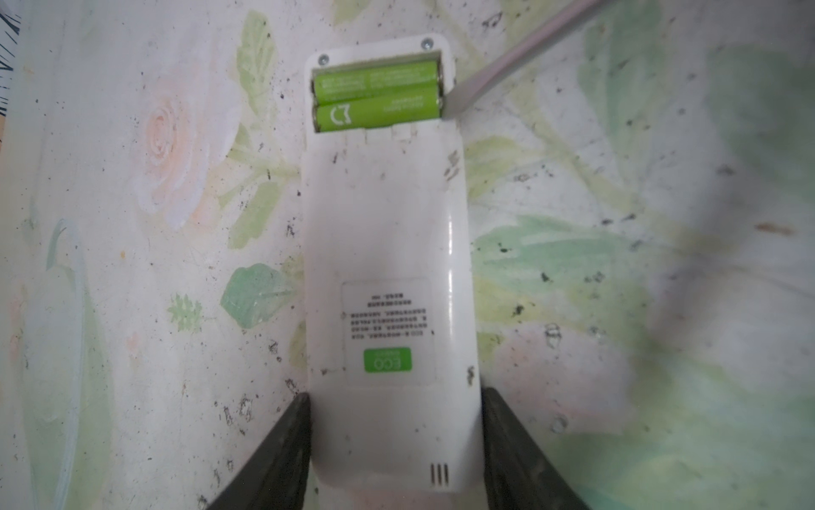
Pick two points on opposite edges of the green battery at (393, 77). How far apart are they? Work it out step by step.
Actual size ≈ 4.2 cm
Opposite edges: (313, 90), (437, 70)
Size in the image = √((437 − 313)² + (90 − 70)²) = 126 px
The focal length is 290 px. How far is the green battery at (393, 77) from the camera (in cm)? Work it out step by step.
Depth = focal length × actual size ÷ size in the image = 290 × 4.2 ÷ 126 = 9.7 cm
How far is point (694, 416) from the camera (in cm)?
7.7
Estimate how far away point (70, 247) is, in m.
0.247
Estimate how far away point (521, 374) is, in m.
0.095
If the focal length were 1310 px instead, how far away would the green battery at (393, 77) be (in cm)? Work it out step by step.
Depth = focal length × actual size ÷ size in the image = 1310 × 4.2 ÷ 126 = 43.7 cm
